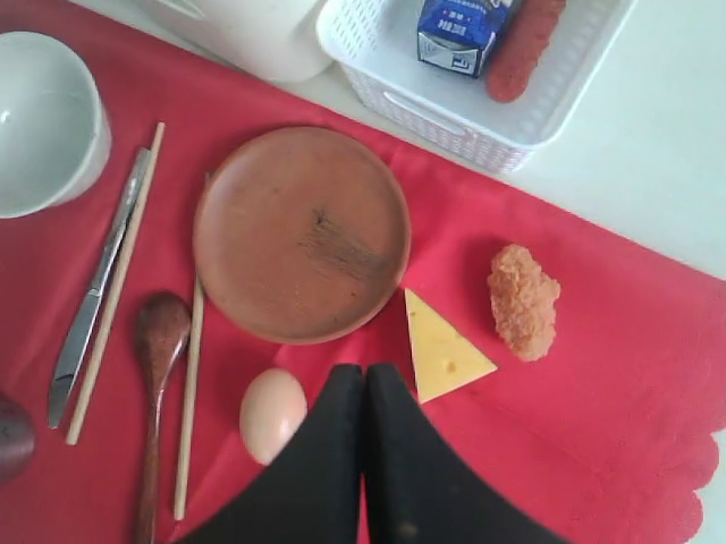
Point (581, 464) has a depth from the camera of 0.34 metres.
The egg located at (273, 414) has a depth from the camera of 0.34 metres.
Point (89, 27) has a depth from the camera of 0.43 metres.
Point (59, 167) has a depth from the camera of 0.41 metres.
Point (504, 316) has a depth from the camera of 0.35 metres.
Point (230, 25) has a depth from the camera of 0.31 metres.
